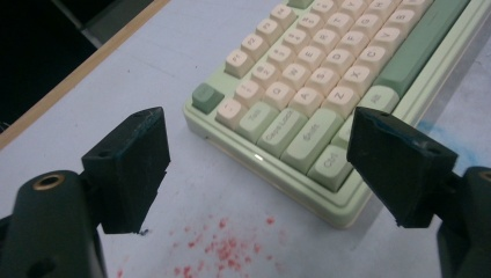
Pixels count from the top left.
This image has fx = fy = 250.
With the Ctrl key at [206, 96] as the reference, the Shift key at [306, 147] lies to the right in the picture.
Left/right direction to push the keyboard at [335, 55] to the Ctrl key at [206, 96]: left.
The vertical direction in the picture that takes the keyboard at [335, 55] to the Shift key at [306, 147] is down.
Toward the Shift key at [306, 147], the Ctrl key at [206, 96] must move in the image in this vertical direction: down.
